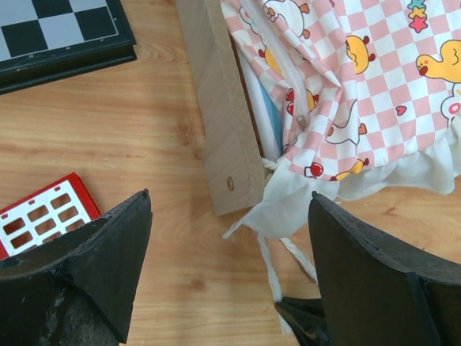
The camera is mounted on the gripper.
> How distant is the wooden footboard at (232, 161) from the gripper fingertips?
approx. 0.134 m
